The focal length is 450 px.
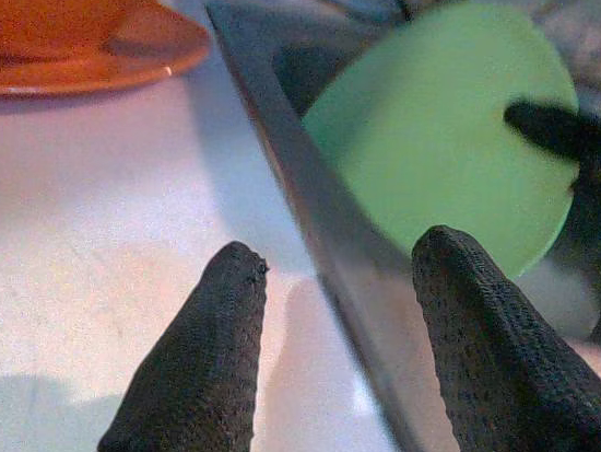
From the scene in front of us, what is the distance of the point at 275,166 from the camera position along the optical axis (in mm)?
221

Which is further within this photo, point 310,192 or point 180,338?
point 310,192

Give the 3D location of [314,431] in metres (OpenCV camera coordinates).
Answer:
(0.004, 0.056, 0.119)

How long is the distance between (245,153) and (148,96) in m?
0.07

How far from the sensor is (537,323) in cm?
6.6

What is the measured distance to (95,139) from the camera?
197 millimetres

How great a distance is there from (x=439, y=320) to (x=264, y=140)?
0.17 meters

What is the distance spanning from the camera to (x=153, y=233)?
16.0 centimetres

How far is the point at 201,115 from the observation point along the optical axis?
0.24 meters

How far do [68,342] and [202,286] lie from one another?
0.06m

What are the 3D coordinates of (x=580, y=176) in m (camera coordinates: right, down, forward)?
(0.144, -0.025, 0.225)

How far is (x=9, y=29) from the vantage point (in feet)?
0.64

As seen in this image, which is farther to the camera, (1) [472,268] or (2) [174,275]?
(2) [174,275]

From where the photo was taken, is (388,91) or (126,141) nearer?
(126,141)

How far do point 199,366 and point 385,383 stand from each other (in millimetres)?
86

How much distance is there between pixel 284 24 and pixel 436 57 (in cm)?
17.6

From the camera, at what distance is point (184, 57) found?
0.26m

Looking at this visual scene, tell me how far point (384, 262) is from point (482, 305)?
110mm

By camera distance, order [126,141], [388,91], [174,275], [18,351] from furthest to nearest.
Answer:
[388,91] → [126,141] → [174,275] → [18,351]

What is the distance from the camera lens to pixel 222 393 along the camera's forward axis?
0.06 meters

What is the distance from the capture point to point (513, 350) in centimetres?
6.2

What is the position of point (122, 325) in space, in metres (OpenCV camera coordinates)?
(-0.051, 0.029, 0.128)

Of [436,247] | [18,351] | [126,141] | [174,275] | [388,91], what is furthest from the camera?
[388,91]
